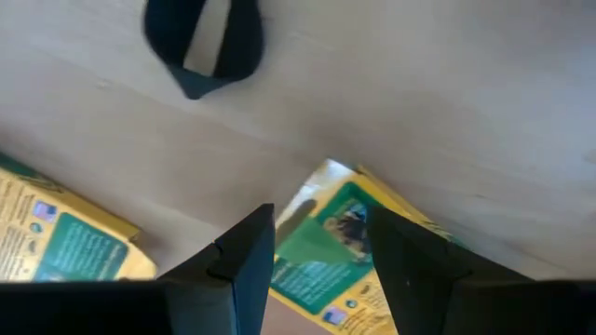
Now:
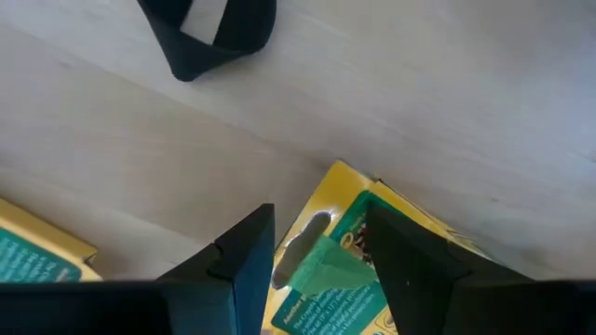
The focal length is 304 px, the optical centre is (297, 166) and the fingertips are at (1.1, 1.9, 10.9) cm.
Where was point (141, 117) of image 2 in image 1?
[163, 128]
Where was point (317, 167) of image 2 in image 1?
[308, 163]
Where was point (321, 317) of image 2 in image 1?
[303, 282]
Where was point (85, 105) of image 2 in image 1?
[119, 119]
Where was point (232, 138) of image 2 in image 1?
[236, 141]
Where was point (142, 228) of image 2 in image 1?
[170, 215]
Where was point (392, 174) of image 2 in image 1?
[377, 169]
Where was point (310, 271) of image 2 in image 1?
[296, 244]
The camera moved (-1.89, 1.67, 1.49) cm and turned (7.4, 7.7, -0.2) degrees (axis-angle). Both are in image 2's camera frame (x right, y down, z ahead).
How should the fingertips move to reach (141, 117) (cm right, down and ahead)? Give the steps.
Match in image 1: (163, 128)
Lens distortion: small
With the camera's turn undone = (163, 128) rotated by (-7.4, -7.7, 0.2) degrees = (112, 166)
Parallax in y = 166 − 117 = 49 px
Pixels from centre = 166 − 166 = 0 px
Depth = (focal length × move down − pixels from centre × move ahead) / parallax = (304 × 1.67 − 0 × 1.49) / 49 = (507.68 − 0) / 49 = 507.68 / 49 = 10.4 cm
Right of the camera = (x − centre x) × depth / focal length = (141 − 297) × 10.4 / 304 = -5.3 cm
Down from the camera = (y − centre y) × depth / focal length = (117 − 166) × 10.4 / 304 = -1.7 cm
From the fingertips = (right, down, depth) − fingertips = (-5.3, -1.7, 10.4) − (1.1, 1.9, 10.9) = (-6.4, -3.6, -0.5) cm
Between the fingers? no
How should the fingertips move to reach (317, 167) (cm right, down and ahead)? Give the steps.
Match in image 1: (308, 163)
Lens distortion: small
With the camera's turn undone = (308, 163) rotated by (-7.4, -7.7, 0.2) degrees = (267, 203)
Parallax in x = 267 − 317 = -50 px
Pixels from centre = 267 − 297 = -30 px
Depth = (focal length × move right − pixels from centre × move ahead) / parallax = (304 × (-1.89) − (-30) × 1.49) / (-50) = (-574.56 − (-44.7)) / (-50) = -529.86 / (-50) = 10.6 cm
Right of the camera = (x − centre x) × depth / focal length = (317 − 297) × 10.6 / 304 = 0.7 cm
Down from the camera = (y − centre y) × depth / focal length = (167 − 166) × 10.6 / 304 = 0.0 cm
From the fingertips = (right, down, depth) − fingertips = (0.7, 0.0, 10.6) − (1.1, 1.9, 10.9) = (-0.4, -1.9, -0.3) cm
Between the fingers? maybe
